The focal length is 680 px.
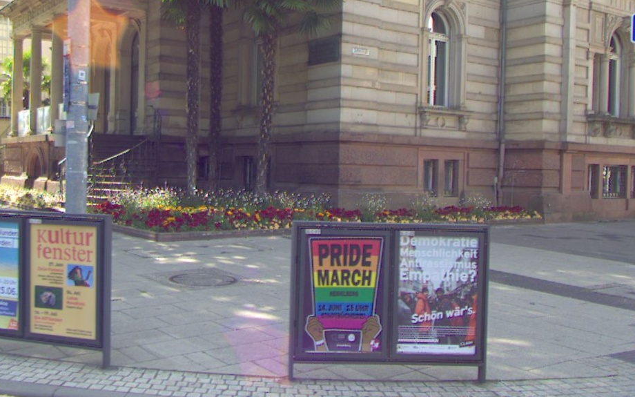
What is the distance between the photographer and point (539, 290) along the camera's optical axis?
8843 mm

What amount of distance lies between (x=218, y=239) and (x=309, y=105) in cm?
658

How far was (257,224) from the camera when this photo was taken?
43.5 feet

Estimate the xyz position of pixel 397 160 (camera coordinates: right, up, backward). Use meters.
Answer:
(1.97, 0.95, -17.94)

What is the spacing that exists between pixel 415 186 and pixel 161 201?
729 centimetres

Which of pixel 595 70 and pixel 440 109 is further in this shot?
pixel 595 70

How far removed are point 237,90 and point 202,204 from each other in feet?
22.4

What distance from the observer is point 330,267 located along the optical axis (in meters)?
5.02

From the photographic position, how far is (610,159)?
22551 millimetres

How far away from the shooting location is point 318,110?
16804 millimetres

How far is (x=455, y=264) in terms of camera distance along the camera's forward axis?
5.22 m

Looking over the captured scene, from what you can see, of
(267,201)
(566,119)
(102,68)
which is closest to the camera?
(267,201)

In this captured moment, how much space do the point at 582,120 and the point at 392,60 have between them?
21.2 ft

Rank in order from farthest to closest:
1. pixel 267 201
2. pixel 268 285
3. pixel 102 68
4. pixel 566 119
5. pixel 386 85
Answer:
pixel 102 68
pixel 566 119
pixel 386 85
pixel 267 201
pixel 268 285

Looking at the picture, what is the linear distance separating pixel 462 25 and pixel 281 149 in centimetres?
609

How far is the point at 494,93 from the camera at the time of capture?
20.4 metres

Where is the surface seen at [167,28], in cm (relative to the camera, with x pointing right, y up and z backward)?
(-441, 481, -1949)

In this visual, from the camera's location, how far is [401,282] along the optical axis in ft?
17.0

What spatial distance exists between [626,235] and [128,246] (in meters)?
11.0

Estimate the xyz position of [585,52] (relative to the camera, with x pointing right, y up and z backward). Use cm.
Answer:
(748, 400, -2084)

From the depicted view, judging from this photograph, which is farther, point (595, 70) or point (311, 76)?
point (595, 70)

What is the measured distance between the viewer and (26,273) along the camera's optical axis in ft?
16.4

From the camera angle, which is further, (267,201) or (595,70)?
(595,70)
